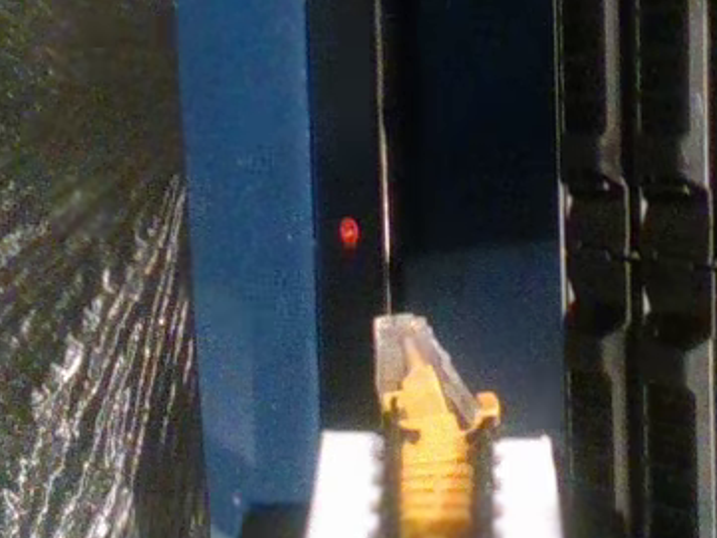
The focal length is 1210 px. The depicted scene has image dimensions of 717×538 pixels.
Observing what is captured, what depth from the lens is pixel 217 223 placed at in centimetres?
43.7

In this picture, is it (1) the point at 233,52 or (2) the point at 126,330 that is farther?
(1) the point at 233,52

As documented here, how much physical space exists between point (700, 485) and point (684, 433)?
0.045 ft

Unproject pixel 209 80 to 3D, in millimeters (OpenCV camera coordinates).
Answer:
(-52, -66, 425)

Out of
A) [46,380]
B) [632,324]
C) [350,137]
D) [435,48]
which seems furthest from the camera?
[350,137]

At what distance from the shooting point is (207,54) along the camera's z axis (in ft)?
1.384

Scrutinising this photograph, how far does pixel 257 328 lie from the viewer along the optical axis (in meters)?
0.453

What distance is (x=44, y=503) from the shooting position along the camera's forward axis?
1.185ft

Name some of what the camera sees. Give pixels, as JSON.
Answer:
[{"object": "plug", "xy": [404, 352]}]

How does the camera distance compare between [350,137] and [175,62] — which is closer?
[175,62]

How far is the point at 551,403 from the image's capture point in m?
0.366

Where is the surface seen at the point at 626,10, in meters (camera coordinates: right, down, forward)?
(0.071, -0.069, 0.315)

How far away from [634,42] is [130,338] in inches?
6.90

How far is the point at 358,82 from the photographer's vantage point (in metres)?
0.431

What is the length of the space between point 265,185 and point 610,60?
16.3 cm

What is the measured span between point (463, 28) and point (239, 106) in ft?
0.302

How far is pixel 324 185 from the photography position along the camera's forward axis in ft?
1.478

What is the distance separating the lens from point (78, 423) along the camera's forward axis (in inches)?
14.45
